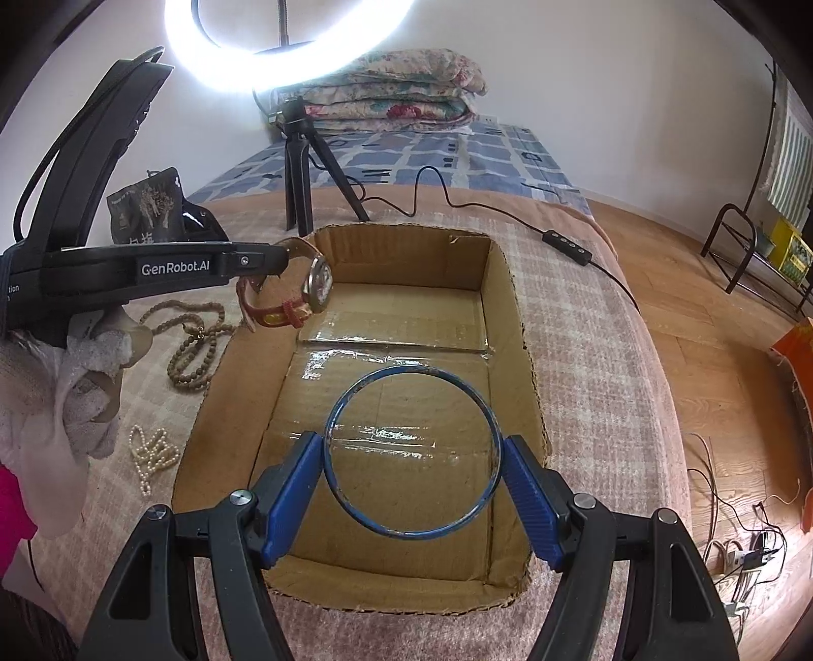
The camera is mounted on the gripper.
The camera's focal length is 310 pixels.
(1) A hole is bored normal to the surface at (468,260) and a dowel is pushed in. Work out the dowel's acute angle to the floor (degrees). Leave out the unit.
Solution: 3
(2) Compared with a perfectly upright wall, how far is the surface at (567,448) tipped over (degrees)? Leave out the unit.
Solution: 90
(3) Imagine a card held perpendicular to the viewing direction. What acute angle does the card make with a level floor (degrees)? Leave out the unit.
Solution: 44
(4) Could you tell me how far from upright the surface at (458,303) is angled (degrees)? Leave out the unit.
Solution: 89
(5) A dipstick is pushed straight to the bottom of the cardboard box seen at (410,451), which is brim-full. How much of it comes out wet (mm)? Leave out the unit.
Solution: 57
